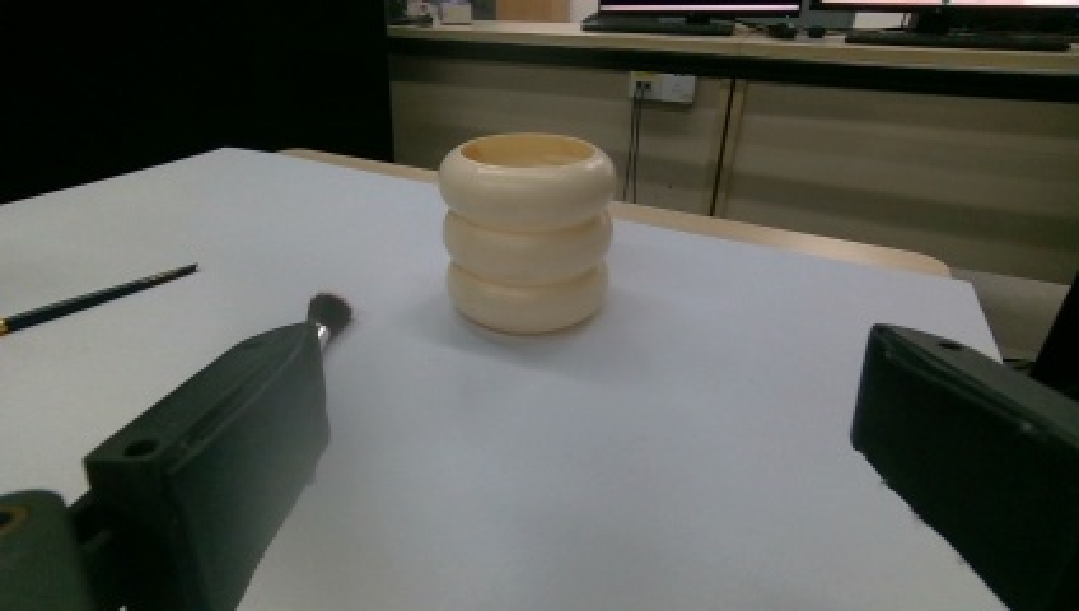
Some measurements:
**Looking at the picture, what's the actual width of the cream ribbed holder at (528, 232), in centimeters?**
9.7 cm

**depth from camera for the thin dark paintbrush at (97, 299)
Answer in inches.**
14.2 in

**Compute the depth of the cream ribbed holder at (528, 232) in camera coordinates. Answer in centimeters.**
29.5 cm

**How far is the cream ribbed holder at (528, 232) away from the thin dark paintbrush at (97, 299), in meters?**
0.293 m

